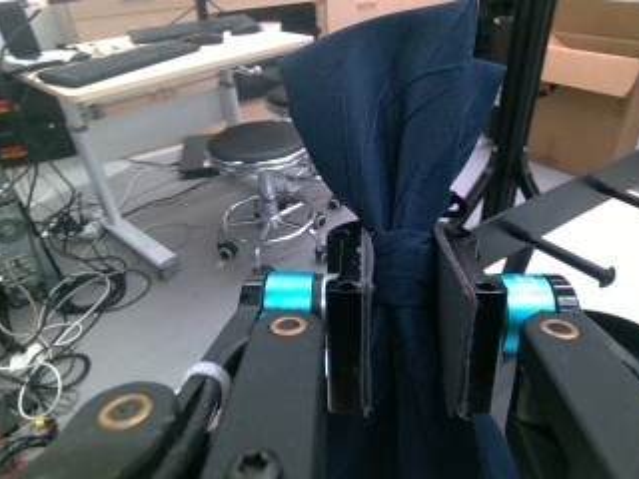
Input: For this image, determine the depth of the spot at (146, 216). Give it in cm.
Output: 185
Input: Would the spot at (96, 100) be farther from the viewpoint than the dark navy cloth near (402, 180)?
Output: Yes
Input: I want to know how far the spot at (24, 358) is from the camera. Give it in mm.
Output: 1230
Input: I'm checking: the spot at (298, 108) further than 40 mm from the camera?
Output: Yes
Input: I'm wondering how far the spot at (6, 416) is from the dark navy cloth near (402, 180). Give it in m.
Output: 1.35
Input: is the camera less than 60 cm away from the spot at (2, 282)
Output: No
